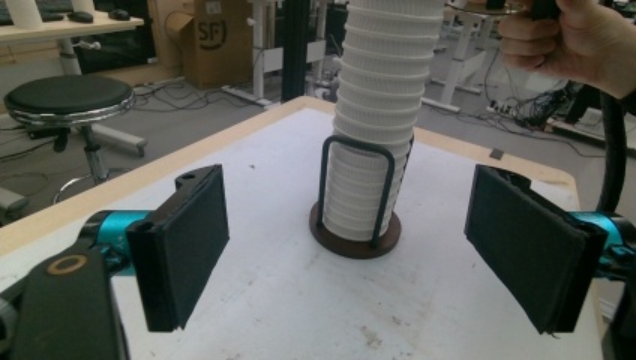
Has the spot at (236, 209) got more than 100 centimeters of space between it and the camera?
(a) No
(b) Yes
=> (a)
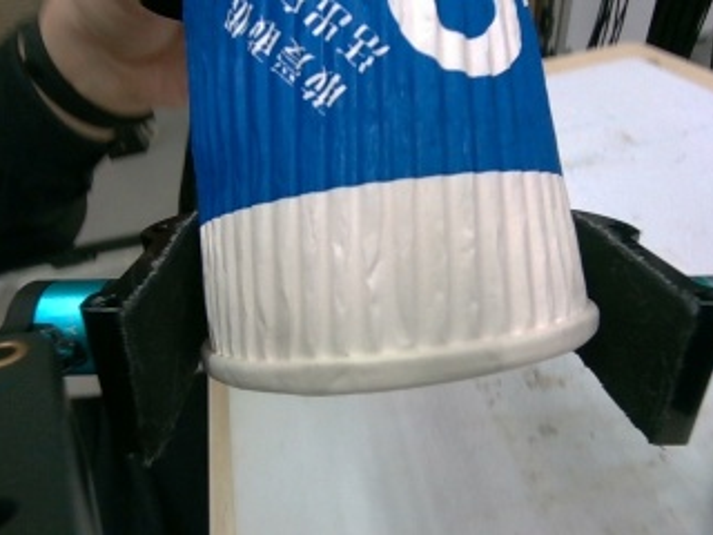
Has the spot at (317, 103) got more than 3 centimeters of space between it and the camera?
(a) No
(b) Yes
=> (b)
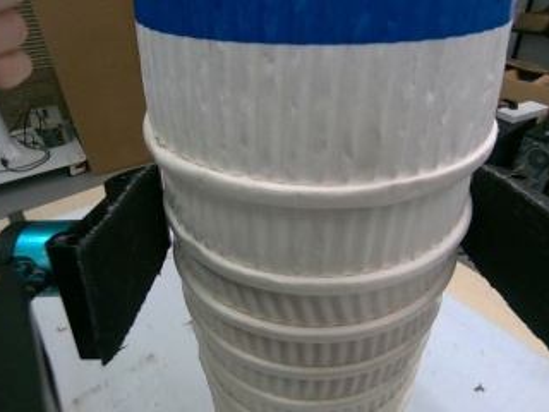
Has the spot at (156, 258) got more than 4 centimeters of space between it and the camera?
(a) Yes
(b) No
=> (a)
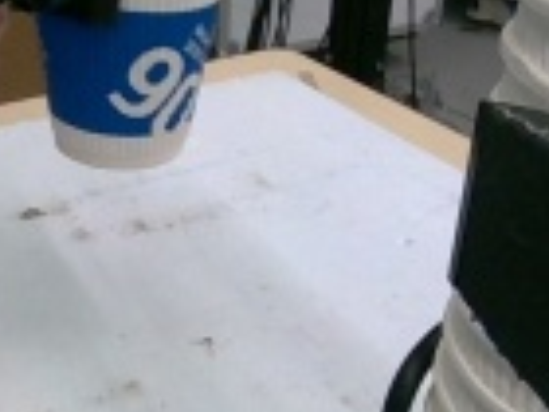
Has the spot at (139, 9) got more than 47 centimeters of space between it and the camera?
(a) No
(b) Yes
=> (a)
